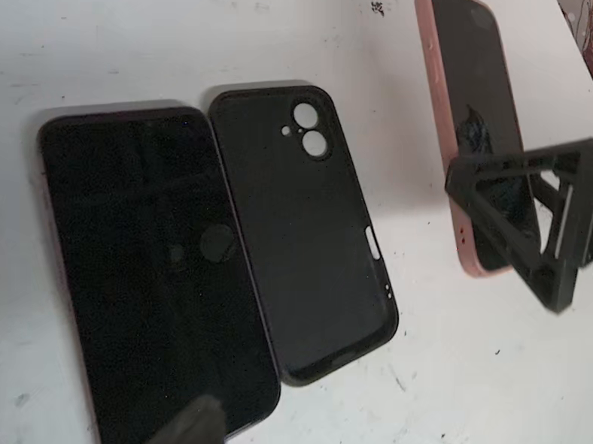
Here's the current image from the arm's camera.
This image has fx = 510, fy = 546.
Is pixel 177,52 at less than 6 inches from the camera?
no

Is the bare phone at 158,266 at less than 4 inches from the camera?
no

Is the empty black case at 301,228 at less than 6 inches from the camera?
no

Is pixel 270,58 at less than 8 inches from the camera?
no

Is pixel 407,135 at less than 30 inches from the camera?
yes

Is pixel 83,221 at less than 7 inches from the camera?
no

